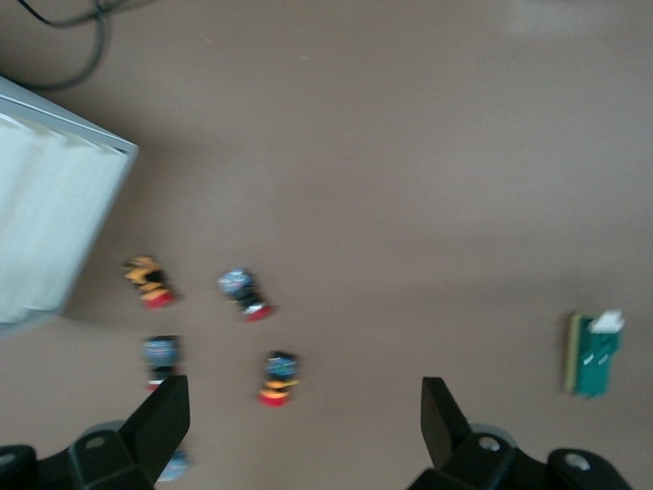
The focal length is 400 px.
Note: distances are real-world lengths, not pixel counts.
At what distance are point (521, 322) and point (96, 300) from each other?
649 mm

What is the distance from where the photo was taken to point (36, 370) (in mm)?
596

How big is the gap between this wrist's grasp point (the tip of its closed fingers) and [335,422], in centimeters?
49.7

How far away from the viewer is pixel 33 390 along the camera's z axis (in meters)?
0.599

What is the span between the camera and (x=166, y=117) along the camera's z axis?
564mm

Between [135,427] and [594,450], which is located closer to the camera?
[135,427]

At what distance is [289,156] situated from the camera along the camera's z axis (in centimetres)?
57.5

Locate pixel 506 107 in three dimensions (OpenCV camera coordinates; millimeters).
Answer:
(260, -208, 577)

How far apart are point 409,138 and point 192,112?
0.316 metres

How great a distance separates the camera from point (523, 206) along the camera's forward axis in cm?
59.3

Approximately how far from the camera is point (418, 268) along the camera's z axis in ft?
1.958

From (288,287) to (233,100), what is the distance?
0.926 ft

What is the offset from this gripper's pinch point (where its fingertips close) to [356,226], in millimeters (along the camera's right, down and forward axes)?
(50, -97, 424)

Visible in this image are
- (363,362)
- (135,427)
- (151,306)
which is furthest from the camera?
(363,362)

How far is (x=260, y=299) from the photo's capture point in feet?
1.882

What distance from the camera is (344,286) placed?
59.6 centimetres

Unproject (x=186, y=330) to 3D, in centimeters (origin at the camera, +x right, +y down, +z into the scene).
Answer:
(-21.7, 12.2, 59.6)

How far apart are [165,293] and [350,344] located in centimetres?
28.1

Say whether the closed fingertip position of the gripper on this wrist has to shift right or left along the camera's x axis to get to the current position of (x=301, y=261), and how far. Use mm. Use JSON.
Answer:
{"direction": "left", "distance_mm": 32}

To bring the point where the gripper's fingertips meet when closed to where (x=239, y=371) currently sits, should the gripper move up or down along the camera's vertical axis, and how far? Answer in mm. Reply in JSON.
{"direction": "down", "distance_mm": 124}

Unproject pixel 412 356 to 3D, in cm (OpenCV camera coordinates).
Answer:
(12.8, 16.6, 60.9)

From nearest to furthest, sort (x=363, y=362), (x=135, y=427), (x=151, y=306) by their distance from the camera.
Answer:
(x=135, y=427) → (x=151, y=306) → (x=363, y=362)

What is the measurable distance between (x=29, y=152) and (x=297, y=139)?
319mm

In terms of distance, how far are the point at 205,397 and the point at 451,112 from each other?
0.566 m

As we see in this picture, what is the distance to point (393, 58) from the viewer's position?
1.856 feet

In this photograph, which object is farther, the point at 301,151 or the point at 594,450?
the point at 594,450
